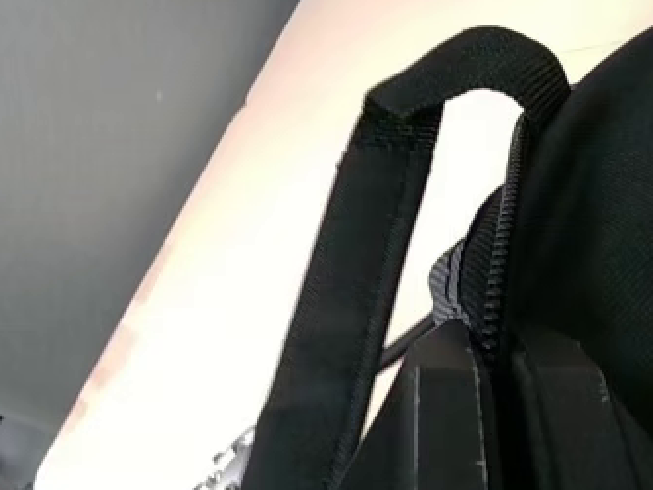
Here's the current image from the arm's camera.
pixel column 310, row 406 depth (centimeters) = 10.7
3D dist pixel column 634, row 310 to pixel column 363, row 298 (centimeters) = 3.8
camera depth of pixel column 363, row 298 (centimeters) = 11.3
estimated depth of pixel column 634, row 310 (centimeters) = 10.0
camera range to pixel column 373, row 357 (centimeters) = 11.1
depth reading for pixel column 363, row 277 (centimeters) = 11.4
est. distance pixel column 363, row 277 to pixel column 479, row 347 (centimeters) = 3.0
